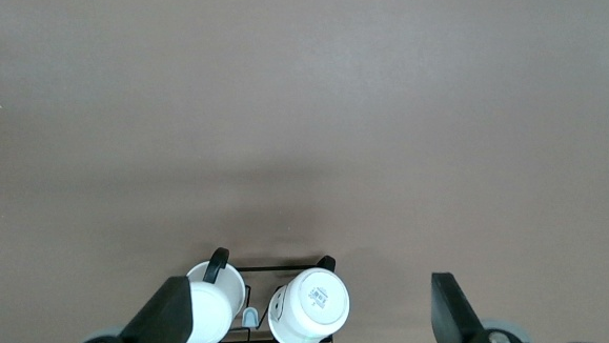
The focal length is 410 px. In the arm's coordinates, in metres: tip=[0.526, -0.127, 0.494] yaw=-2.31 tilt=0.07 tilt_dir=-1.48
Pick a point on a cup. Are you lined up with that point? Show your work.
Cup: at (309, 307)
Where the gripper would land: (315, 150)
Error right in the image ≈ -0.010 m
Error up in the image ≈ -0.191 m
Image right, in the arm's axes = (cos(yaw), sin(yaw)) = (cos(-2.31), sin(-2.31)) = (-0.674, -0.739)
Image up, in the arm's axes = (-sin(yaw), cos(yaw)) = (0.739, -0.674)
Move = error right × image right + error up × image up = -0.010 × (-0.674, -0.739) + (-0.191) × (0.739, -0.674) = (-0.134, 0.136) m
New position = tip + move = (0.526, -0.127) + (-0.134, 0.136) = (0.392, 0.009) m
Length of the move = √((-0.134)² + 0.136²) = 0.191 m
Lined up (within 0.02 m)? 0.191 ≥ 0.02, so no
